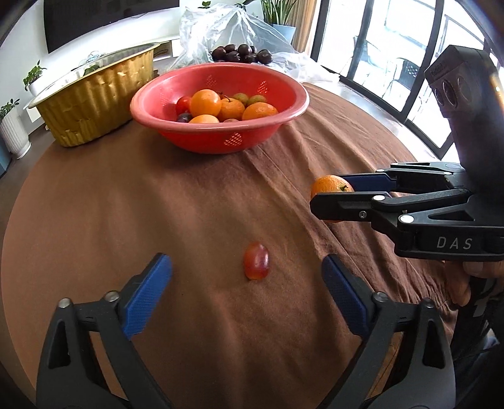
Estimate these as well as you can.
<question>In a 1x2 grid whose cells are indexed by increasing x, which cell contains the red colander, column 1 or column 0? Answer in JSON.</question>
<answer>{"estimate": "column 0"}</answer>
<question>If they were matching objects, which would take up fewer pixels in this wrist-camera shot, the red colander or the small red tomato located at [256, 259]? Answer in JSON.</question>
<answer>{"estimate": "the red colander"}</answer>
<question>Someone ordered these by distance from the lens, farthest first: the small red tomato located at [256, 259], then the orange located at [205, 103]. Is that correct or wrong? Answer in JSON.</question>
<answer>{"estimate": "wrong"}</answer>
<question>If the red colander were moved halfway toward the small red tomato located at [256, 259], would it then be right of the small red tomato located at [256, 259] in the camera's view? Answer in JSON.</question>
<answer>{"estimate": "no"}</answer>
<question>Suppose the photo is turned upside down. Does the red colander end up nearer the bottom than the small red tomato located at [256, 259]? Answer in JSON.</question>
<answer>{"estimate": "yes"}</answer>
